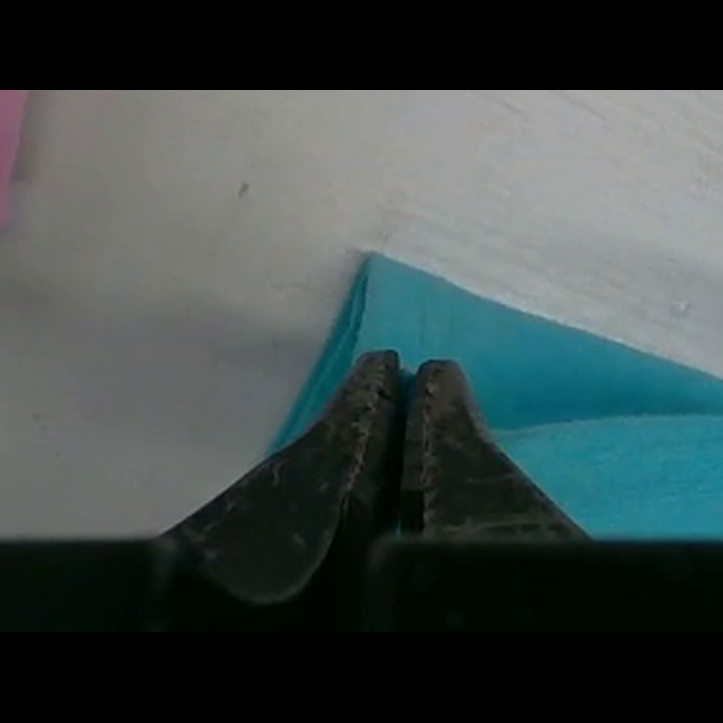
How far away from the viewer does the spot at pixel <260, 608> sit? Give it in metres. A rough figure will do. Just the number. 0.04
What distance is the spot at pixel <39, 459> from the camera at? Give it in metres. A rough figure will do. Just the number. 0.21
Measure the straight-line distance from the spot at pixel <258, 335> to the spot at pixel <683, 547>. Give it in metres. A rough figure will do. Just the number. 0.18
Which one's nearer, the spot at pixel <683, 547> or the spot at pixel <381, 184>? spot at pixel <683, 547>
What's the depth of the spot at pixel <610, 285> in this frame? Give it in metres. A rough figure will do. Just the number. 0.22
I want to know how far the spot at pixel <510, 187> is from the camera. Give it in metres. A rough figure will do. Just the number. 0.22
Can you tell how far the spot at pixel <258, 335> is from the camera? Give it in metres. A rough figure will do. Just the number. 0.22
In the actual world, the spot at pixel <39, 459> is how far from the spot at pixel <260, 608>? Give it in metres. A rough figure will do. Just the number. 0.18
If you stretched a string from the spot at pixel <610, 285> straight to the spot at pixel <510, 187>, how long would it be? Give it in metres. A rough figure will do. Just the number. 0.03
